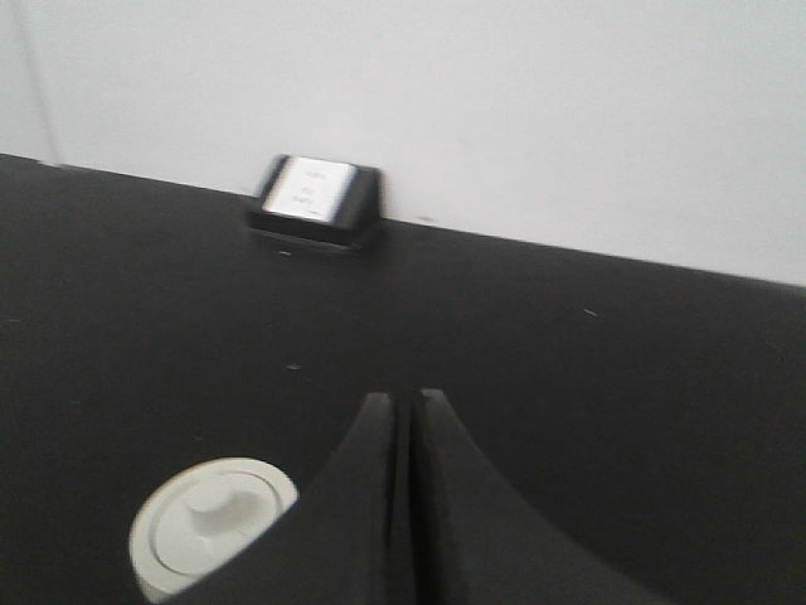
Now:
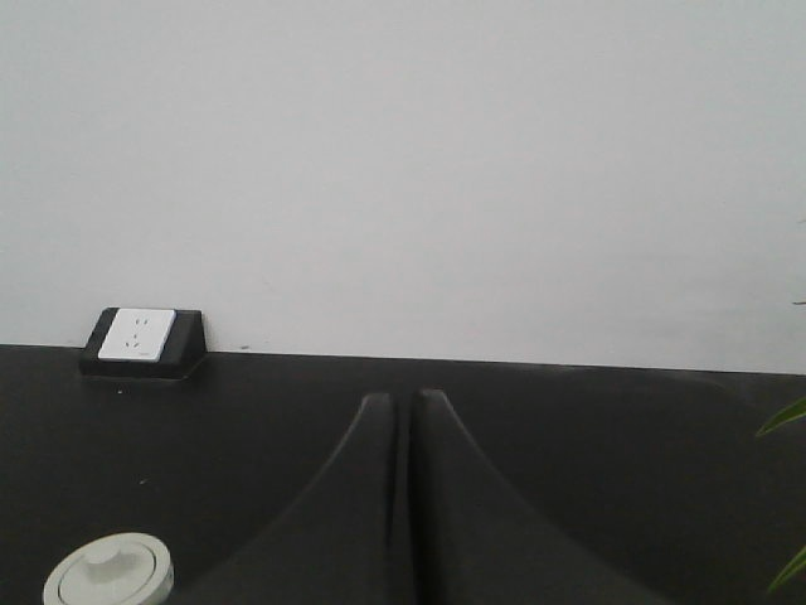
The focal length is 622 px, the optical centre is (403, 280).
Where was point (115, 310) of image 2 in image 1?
[287, 158]
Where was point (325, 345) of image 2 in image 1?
[524, 230]
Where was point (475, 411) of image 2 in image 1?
[733, 351]
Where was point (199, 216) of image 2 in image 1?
[388, 45]
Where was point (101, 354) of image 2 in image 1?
[267, 207]
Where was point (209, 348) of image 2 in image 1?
[385, 214]
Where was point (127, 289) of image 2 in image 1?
[303, 136]
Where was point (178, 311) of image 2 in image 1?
[357, 168]
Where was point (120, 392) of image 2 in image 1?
[284, 254]
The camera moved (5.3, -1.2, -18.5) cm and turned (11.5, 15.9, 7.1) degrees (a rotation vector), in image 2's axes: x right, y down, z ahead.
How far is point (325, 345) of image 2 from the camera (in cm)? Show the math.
Same point in image 1: (524, 230)
Lens distortion: small
Without the rotation = (524, 230) rotated by (-11.5, -15.9, -7.1) degrees = (350, 352)
Disparity in x = 350 - 325 = 25 px
Pixels from centre = 350 - 403 = -53 px
Depth = (focal length * move right - pixels from centre * move ahead) / disparity = (622 * 5.3 - (-53) * (-18.5)) / 25 = (3296.6 - 980.5) / 25 = 2316.1 / 25 = 92.6 cm
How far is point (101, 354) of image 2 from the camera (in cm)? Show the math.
Same point in image 1: (267, 207)
Lens distortion: small
Without the rotation = (267, 207) rotated by (-11.5, -15.9, -7.1) degrees = (68, 363)
Disparity in x = 68 - 101 = -33 px
Pixels from centre = 68 - 403 = -335 px
Depth = (focal length * move right - pixels from centre * move ahead) / disparity = (622 * 5.3 - (-335) * (-18.5)) / (-33) = (3296.6 - 6197.5) / (-33) = -2900.9 / (-33) = 87.9 cm
